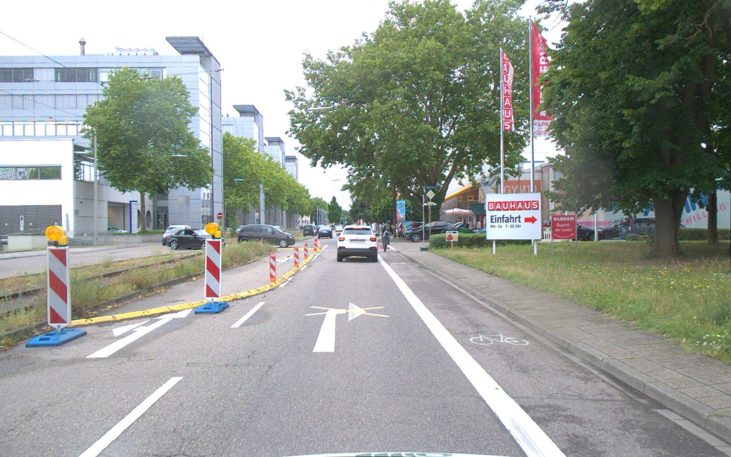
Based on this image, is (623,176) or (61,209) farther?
(61,209)

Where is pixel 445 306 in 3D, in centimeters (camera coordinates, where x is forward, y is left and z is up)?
(1192, -143, -151)

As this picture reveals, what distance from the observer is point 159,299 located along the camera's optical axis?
13.5m

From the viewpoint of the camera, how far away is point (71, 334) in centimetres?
862

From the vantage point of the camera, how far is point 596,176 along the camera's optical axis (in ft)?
70.3

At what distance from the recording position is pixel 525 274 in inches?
598

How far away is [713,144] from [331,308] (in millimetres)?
24788

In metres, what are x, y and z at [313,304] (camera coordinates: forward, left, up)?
(11.93, 1.13, -1.48)

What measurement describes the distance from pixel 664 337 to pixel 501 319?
309 centimetres

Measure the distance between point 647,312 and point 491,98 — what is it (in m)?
45.7

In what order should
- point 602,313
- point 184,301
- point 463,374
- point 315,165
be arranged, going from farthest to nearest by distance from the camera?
point 315,165 > point 184,301 > point 602,313 > point 463,374

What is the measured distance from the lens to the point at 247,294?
13.4 m

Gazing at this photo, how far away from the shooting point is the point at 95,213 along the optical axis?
69.0 m

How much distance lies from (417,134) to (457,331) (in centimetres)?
4035

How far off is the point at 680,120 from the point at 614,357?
668 inches

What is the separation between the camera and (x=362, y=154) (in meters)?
54.5

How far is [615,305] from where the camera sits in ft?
32.1

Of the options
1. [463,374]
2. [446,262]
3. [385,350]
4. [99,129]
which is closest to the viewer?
[463,374]

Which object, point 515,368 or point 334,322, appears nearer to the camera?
point 515,368

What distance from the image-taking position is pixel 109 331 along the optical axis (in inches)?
373

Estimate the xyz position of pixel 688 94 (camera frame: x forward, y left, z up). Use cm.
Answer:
(2136, -1103, 432)

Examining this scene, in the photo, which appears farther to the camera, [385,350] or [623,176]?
[623,176]

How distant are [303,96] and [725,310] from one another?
2019 inches
